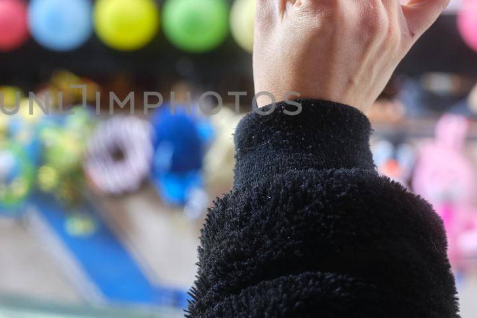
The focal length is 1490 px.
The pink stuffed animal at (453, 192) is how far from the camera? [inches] Its depth is about 120.3 in.
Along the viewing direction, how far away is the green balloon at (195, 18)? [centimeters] It's 290.7 cm away.
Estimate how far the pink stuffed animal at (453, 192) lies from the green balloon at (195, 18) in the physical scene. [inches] The distance is about 25.7 in.
